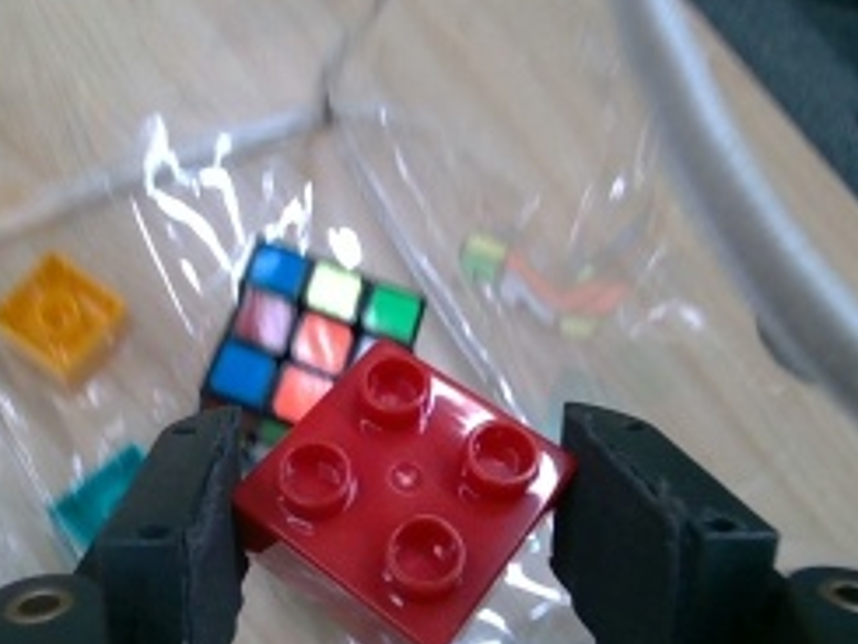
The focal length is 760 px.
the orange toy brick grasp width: 33 millimetres
